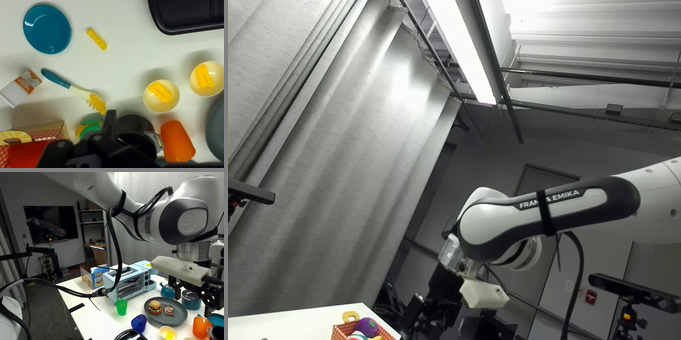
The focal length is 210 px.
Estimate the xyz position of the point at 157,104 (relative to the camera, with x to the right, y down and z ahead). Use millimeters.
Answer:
(107, 47, 478)

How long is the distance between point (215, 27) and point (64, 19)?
30.0 cm

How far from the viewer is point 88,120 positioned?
0.533 m

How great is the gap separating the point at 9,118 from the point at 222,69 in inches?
20.47

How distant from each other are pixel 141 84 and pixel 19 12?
29.7 cm

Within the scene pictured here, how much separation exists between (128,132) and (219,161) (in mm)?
303

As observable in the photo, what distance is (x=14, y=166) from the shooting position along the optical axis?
1.474ft

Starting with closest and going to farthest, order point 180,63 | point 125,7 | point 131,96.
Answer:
point 125,7 → point 180,63 → point 131,96

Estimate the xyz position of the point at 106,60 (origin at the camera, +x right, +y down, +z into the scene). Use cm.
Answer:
(-1.2, -5.3, 46.9)

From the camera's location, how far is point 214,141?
502 mm

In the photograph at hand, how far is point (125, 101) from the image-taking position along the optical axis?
0.504m

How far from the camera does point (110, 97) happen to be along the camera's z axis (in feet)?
1.652

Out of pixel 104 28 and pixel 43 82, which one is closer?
pixel 104 28

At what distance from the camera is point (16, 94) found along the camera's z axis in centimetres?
41.8

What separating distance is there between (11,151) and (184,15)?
456 mm

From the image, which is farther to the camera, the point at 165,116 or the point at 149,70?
the point at 165,116

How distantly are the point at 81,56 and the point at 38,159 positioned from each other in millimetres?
242

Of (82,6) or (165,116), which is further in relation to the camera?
(165,116)

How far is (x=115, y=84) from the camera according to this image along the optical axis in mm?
490

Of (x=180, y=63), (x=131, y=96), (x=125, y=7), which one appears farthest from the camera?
(x=131, y=96)

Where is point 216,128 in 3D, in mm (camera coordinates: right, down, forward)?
(263, 111, 494)

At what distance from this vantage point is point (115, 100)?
1.657 feet

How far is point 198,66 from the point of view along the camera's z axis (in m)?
0.435
